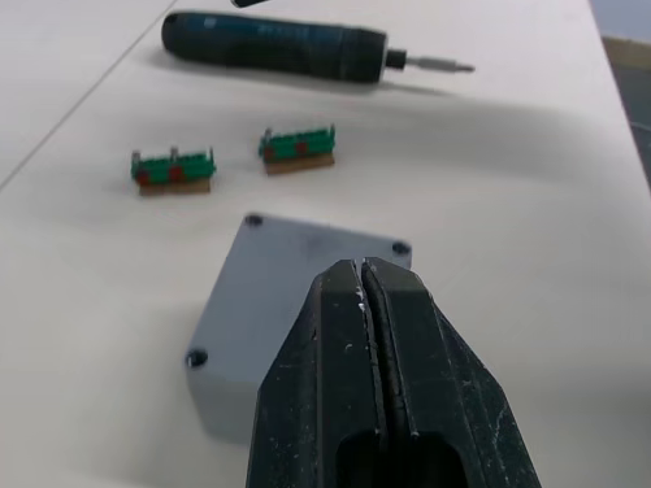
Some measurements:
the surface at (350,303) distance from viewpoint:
7.3 cm
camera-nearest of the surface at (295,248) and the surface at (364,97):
The surface at (295,248)
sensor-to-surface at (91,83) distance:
38.1 cm
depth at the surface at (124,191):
30.6 cm
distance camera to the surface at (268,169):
32.4 cm
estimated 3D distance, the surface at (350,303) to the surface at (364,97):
33.7 cm
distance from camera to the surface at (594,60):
46.1 cm
